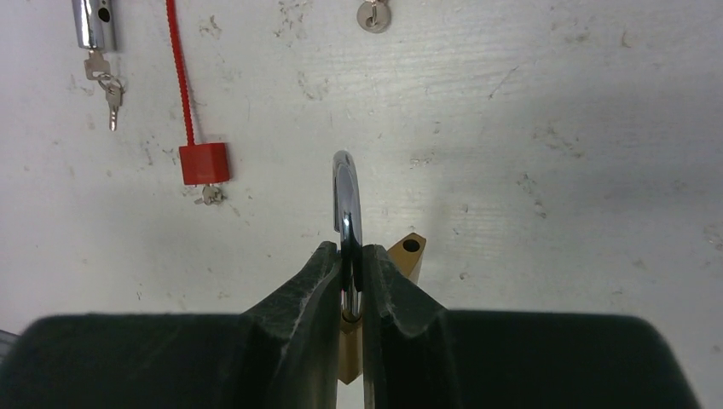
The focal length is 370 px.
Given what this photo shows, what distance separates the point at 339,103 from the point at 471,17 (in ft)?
0.31

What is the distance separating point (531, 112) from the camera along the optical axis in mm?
204

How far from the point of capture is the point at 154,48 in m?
0.29

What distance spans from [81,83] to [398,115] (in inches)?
11.93

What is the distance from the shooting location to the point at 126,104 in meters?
0.32

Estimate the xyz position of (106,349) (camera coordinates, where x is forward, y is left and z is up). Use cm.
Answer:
(3.2, 2.2, -1.3)

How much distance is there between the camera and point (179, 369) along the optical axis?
3.1 centimetres

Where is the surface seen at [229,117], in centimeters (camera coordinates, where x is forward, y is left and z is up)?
(28.2, 9.9, 6.6)

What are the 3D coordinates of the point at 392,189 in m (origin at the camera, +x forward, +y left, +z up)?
(0.248, -0.023, 0.010)

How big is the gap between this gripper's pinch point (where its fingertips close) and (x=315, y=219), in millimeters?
131

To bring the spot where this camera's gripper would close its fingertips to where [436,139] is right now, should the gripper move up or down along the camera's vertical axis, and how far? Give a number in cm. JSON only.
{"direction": "up", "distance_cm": 5.8}

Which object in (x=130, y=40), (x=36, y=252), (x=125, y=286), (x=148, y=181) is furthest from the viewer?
(x=36, y=252)

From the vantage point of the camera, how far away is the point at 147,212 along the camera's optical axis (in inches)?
13.70

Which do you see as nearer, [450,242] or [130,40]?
[450,242]

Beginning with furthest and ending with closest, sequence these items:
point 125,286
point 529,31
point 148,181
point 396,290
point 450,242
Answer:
1. point 125,286
2. point 148,181
3. point 450,242
4. point 529,31
5. point 396,290

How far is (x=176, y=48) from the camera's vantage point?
0.919 feet

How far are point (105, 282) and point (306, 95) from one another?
0.33 meters

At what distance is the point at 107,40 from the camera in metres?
0.30

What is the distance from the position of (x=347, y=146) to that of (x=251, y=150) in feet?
0.27

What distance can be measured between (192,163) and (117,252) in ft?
0.59

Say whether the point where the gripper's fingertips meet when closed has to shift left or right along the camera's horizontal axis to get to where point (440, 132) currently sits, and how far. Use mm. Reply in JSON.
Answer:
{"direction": "right", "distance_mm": 53}

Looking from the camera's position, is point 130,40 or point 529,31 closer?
point 529,31

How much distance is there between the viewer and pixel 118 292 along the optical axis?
1.319 feet

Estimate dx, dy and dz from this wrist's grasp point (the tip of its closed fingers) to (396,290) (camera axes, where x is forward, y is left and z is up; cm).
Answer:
(-5.8, -1.2, -0.3)

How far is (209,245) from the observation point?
12.89 inches

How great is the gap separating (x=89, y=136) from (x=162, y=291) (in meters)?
0.17

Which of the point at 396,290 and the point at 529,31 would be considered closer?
the point at 396,290
